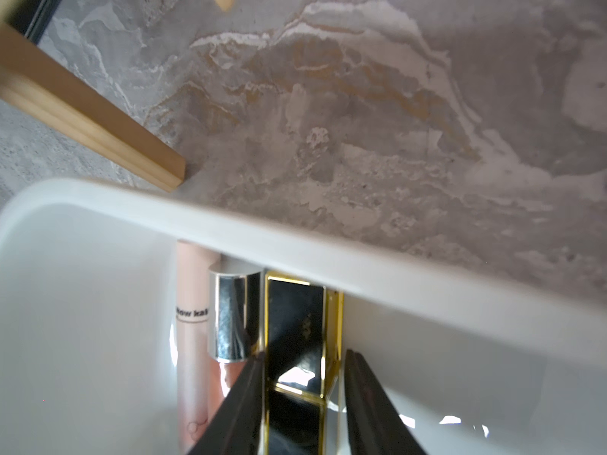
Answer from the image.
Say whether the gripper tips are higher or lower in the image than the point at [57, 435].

Higher

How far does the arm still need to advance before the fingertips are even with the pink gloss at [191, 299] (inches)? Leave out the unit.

0.8

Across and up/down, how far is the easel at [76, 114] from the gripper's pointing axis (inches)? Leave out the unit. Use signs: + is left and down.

[+3.1, -3.2]

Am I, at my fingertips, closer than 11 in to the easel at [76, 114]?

Yes

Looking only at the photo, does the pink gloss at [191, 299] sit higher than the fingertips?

Yes

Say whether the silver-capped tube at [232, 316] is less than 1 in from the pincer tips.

No

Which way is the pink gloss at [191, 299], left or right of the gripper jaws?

left

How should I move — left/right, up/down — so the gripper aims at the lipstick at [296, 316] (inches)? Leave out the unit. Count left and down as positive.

[+0.3, -1.0]

